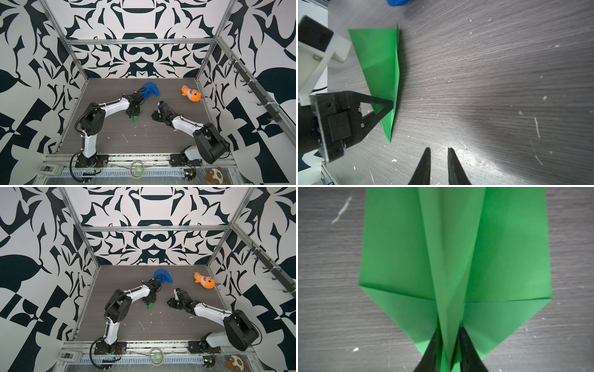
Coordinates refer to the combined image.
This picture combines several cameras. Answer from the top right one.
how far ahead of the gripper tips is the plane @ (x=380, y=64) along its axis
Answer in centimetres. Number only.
12.6
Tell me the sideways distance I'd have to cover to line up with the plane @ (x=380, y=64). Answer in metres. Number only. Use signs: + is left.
0.104
